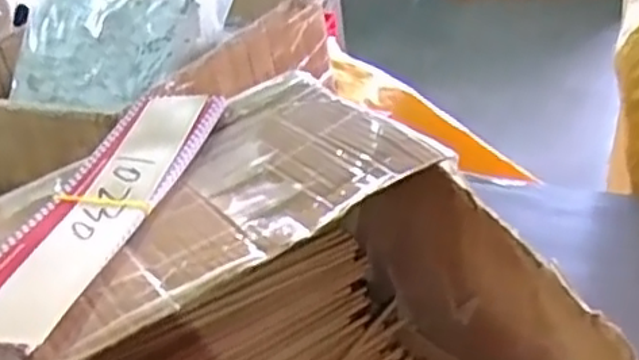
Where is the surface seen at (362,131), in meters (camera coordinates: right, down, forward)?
(0.030, -0.034, 0.540)

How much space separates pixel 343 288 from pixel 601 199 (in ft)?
1.04

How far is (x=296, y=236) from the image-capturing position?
1.514ft

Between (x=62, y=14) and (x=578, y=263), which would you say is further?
(x=62, y=14)

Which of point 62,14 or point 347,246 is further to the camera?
point 62,14

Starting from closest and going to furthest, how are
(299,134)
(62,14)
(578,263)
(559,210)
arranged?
1. (299,134)
2. (578,263)
3. (559,210)
4. (62,14)

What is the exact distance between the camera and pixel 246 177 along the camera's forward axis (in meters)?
0.53

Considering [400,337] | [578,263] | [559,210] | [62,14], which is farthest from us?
[62,14]

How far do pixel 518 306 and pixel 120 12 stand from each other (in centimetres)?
54.2

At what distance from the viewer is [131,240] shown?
0.49 meters

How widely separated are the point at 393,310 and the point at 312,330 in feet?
0.28

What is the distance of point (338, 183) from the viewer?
0.50 metres

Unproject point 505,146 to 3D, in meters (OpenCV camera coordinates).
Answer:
(0.684, -0.121, 2.819)

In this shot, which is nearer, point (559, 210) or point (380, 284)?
point (380, 284)

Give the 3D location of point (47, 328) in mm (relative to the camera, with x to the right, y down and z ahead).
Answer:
(-142, 78, 412)

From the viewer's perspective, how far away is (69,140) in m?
0.69

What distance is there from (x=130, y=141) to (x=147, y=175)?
0.05m

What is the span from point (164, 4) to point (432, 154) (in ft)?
1.39

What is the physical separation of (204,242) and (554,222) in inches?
16.55

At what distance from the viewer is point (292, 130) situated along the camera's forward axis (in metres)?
0.57

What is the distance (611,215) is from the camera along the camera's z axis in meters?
0.77

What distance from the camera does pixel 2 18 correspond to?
1.33 m

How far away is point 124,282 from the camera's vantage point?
0.45 meters
